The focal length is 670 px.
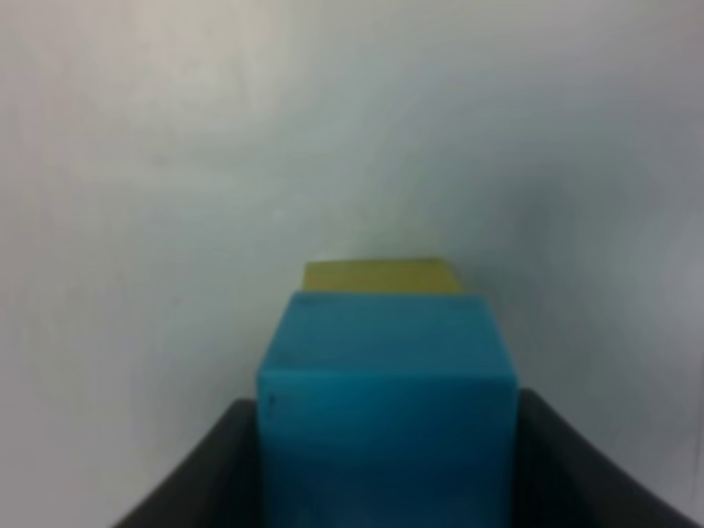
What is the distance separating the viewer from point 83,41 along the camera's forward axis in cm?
17.5

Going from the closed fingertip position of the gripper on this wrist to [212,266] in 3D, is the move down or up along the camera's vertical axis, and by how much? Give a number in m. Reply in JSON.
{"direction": "up", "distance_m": 0.029}

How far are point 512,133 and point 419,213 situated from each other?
0.111 ft

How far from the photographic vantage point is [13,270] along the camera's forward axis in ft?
0.618

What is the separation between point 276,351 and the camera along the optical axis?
122 mm

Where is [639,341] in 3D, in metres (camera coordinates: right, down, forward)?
(0.087, 0.023, 0.205)

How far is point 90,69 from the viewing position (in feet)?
0.581

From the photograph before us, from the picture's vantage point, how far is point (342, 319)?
5.36 inches

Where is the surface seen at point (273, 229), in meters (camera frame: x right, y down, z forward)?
(-0.023, -0.010, 0.190)

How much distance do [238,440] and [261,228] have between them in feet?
0.280

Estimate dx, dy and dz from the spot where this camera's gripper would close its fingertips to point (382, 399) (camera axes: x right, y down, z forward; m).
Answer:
(0.002, -0.007, -0.005)

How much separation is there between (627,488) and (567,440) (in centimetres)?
1.6

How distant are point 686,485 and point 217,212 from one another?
5.41 inches

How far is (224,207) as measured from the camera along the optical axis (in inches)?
7.39

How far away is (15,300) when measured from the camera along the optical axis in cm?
19.0

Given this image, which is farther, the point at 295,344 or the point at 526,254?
the point at 526,254

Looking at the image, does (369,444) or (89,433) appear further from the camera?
(89,433)

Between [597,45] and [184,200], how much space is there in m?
0.121

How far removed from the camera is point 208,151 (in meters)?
0.184

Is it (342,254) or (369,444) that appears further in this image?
(342,254)

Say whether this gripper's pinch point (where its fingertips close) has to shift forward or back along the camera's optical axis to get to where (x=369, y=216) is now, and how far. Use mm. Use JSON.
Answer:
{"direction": "forward", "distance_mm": 71}

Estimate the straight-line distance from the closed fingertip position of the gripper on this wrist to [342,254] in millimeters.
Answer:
80

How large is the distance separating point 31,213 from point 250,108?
67 mm

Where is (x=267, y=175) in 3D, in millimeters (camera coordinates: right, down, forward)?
(-24, -25, 186)

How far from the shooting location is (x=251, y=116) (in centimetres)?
18.2
